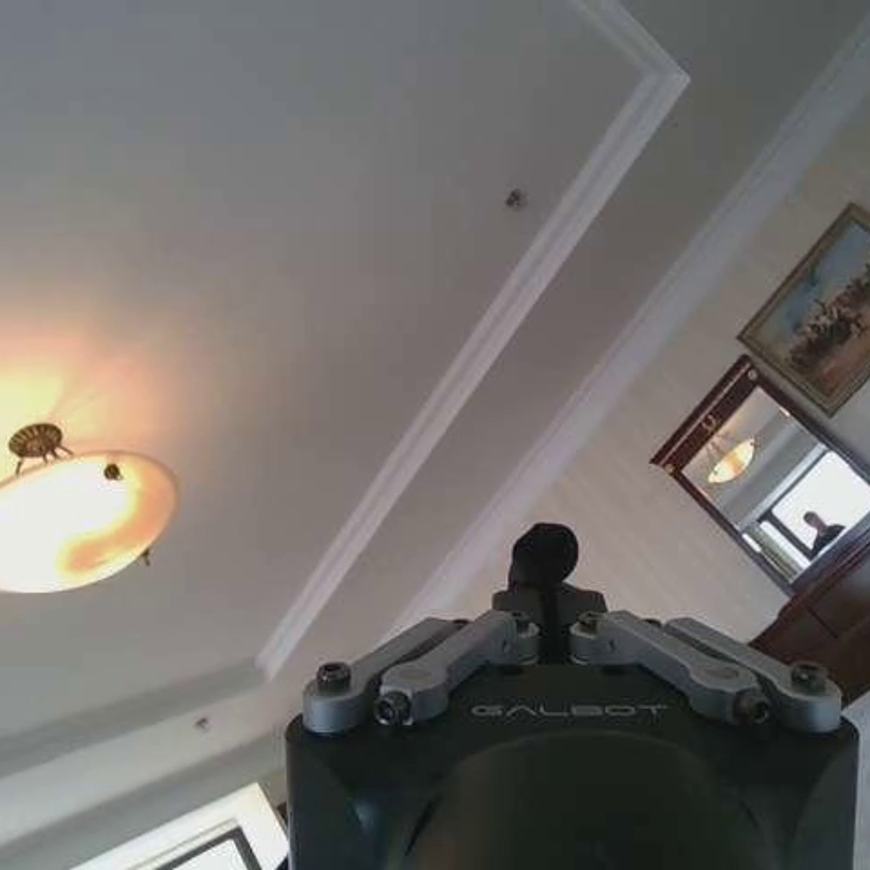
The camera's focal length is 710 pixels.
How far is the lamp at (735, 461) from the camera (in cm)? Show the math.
Physical size: about 30.1 cm
Endpoints: (709, 483), (755, 445)
Size in the image = sqrt((755 - 709)^2 + (483 - 445)^2) = 60 px
Depth = focal length * physical size / size in the image = 710 * 30.1 / 60 = 356.2 cm
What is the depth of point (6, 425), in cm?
204.6
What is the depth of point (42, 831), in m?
3.798
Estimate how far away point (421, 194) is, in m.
2.439
